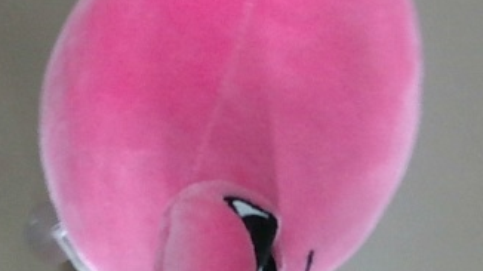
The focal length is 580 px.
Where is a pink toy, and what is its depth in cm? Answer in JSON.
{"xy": [231, 96], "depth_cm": 17.1}
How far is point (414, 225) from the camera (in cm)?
52.7
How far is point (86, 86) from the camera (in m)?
0.181
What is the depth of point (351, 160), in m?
0.181
